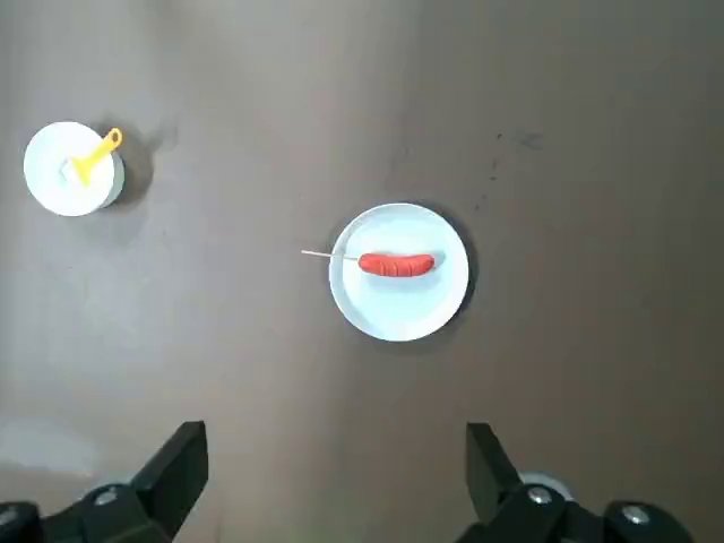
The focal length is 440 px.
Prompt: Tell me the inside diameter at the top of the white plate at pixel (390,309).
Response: 17.3 centimetres.

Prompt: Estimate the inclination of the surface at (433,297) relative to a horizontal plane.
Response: 4 deg.

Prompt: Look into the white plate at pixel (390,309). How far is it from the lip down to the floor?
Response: 1.3 centimetres.

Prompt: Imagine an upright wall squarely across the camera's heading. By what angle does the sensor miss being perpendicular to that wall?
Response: 6 deg.

